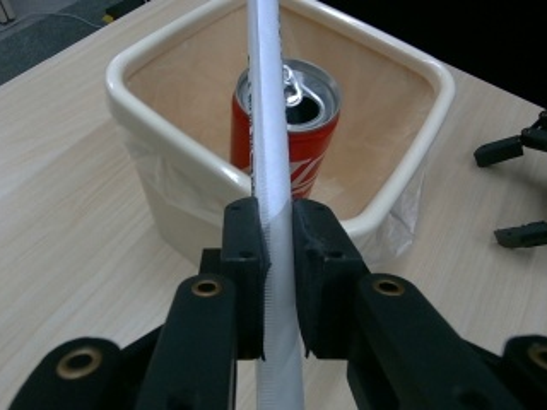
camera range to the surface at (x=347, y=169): 32 centimeters
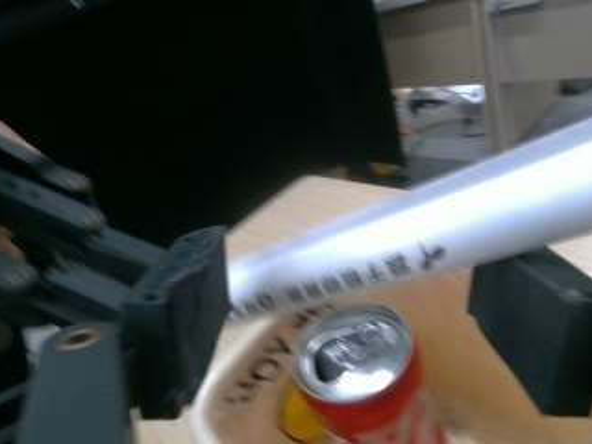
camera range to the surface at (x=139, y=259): 14 centimeters
